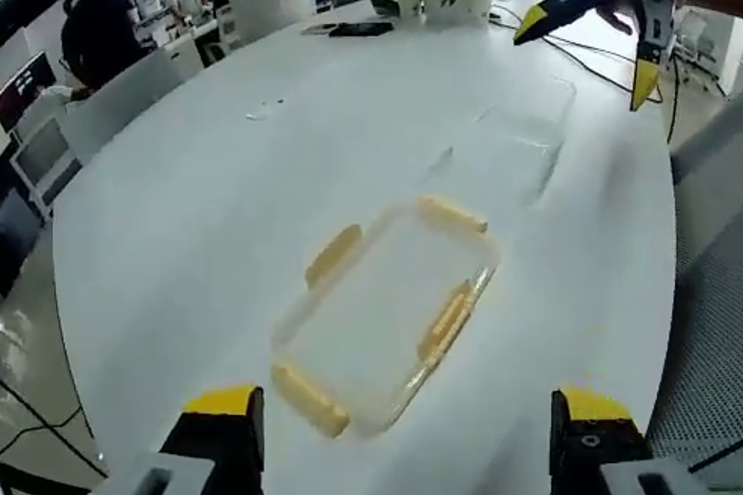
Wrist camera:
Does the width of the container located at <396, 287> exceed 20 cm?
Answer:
Nope.
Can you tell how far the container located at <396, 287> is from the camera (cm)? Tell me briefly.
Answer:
It's about 24.0 cm away.
